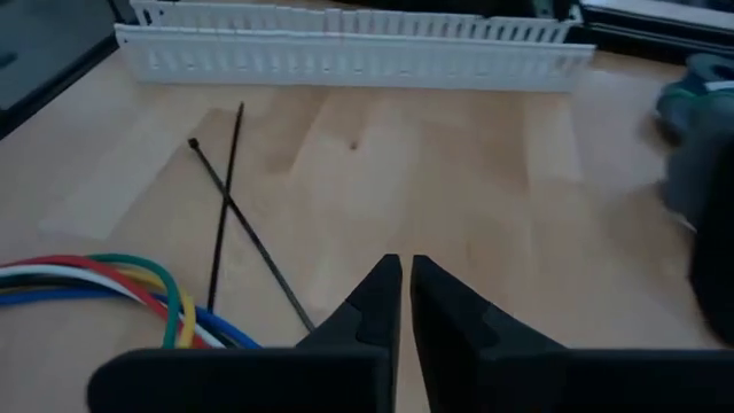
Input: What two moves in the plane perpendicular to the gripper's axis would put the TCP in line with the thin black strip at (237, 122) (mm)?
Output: 117 to the left, 15 up
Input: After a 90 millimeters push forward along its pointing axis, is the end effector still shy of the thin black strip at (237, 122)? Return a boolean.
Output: True
